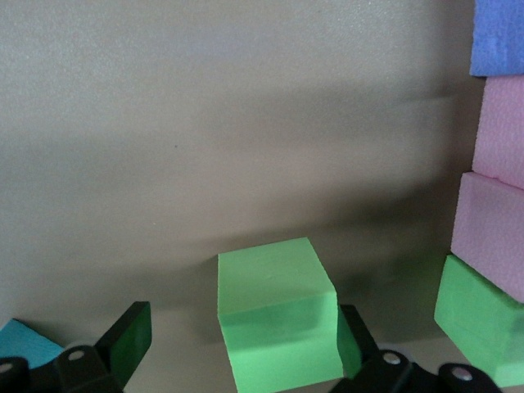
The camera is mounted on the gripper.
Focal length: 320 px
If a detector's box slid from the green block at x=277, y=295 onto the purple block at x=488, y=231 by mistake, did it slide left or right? right
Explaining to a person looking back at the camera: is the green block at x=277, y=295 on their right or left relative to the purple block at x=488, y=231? right
